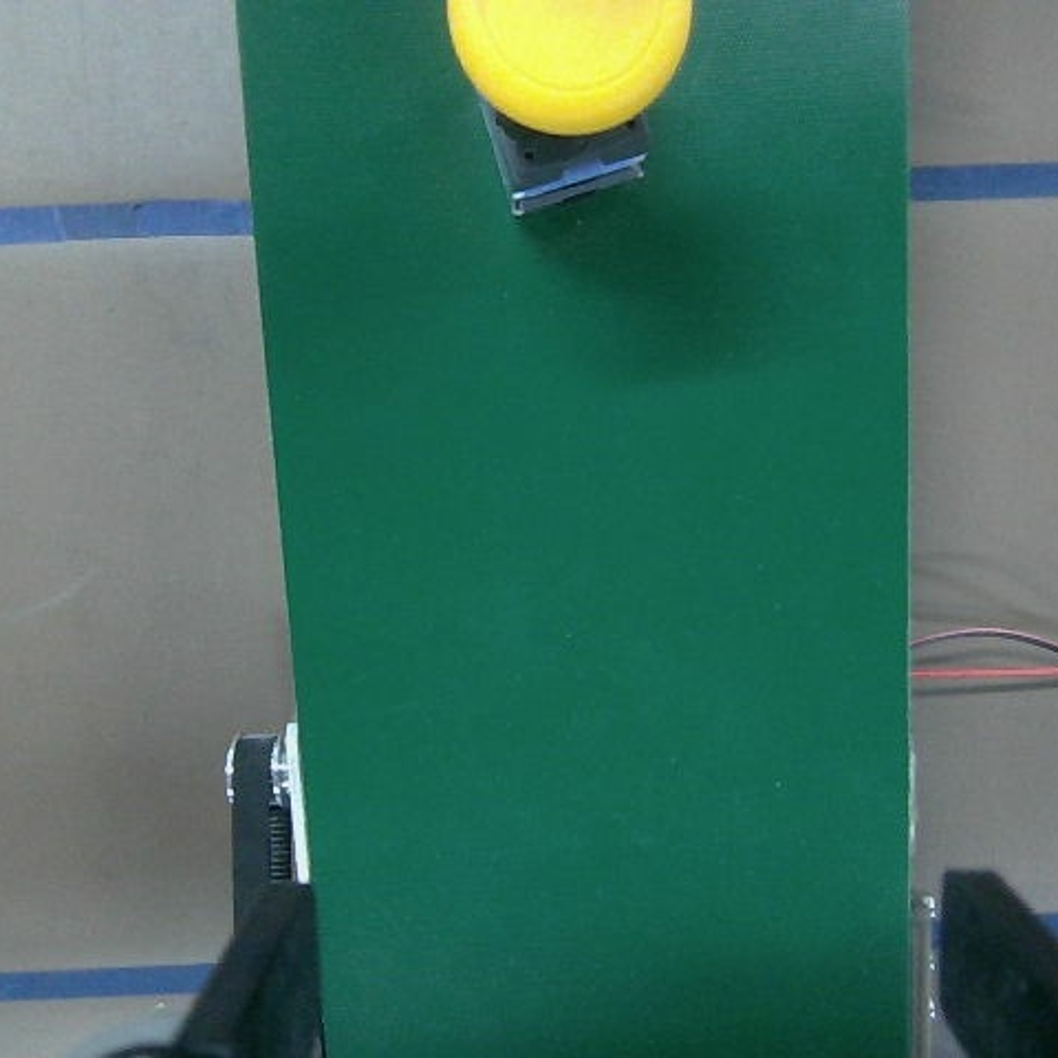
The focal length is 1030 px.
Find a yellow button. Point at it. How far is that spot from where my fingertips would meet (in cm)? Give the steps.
Where the fingertips would meet: pixel (622, 898), depth ≈ 16.0 cm
Yellow button: pixel (569, 67), depth ≈ 16.4 cm
Forward = object depth - fingertip depth = 16.4 - 16.0 = 0.4 cm
Right of the fingertips ≈ -0.8 cm
Down from the fingertips ≈ -13.2 cm
Distance = √(forward² + right² + down²) = √(0.4² + (-0.8)² + (-13.2)²) = 13.2 cm
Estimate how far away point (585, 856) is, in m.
0.252
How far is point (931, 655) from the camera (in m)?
0.321
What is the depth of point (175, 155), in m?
0.298
